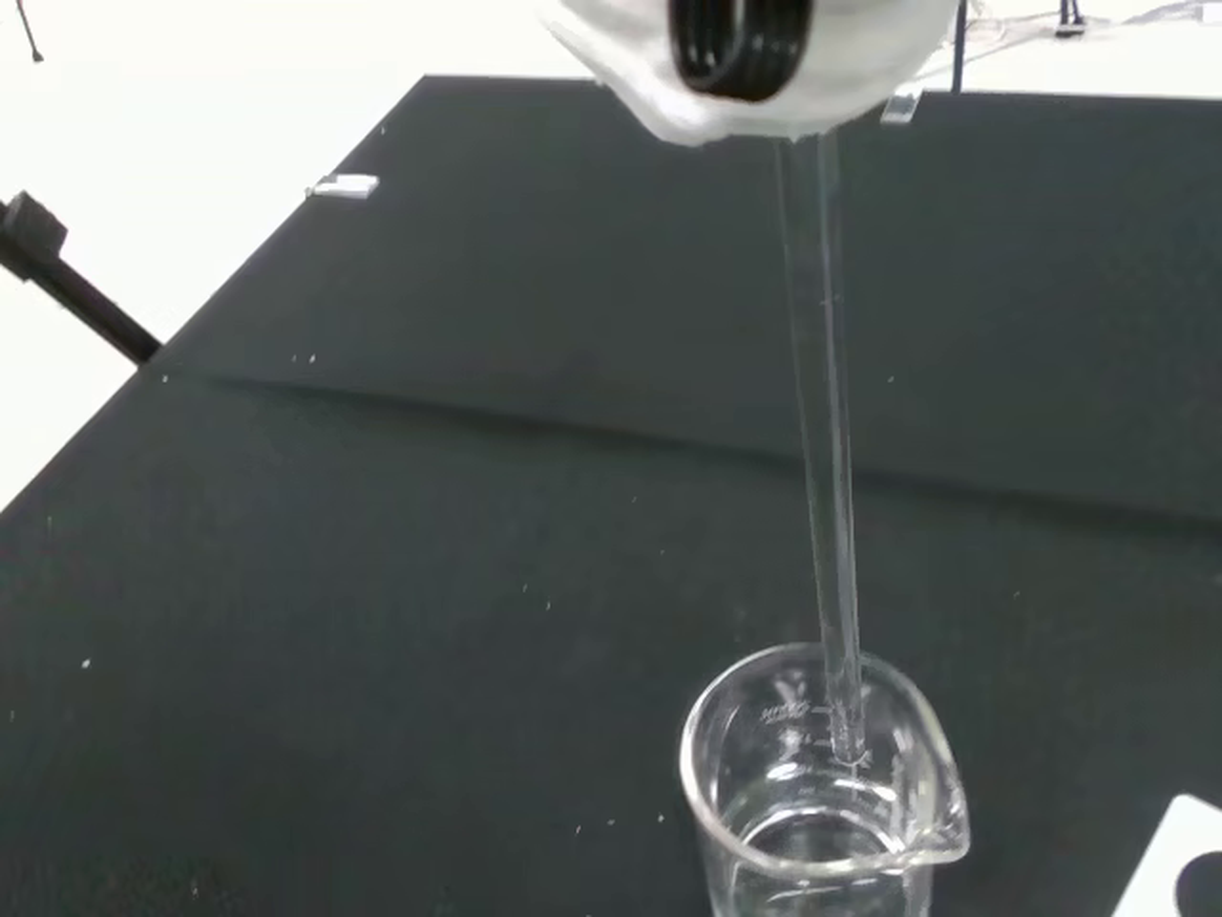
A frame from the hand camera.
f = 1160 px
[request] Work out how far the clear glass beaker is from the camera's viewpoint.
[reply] About 36.5 cm from the camera.
